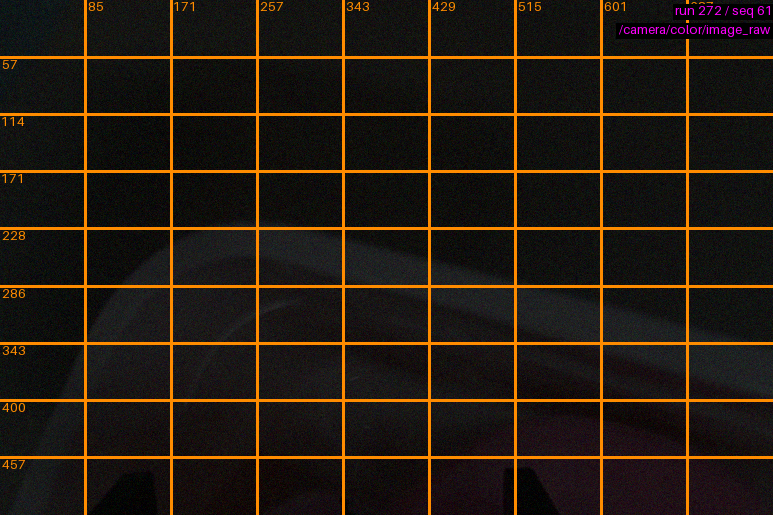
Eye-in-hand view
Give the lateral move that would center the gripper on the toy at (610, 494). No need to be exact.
right 87 mm
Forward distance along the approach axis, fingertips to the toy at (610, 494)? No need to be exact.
approximately 19 mm
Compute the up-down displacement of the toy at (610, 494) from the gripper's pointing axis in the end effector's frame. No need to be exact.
down 15 mm
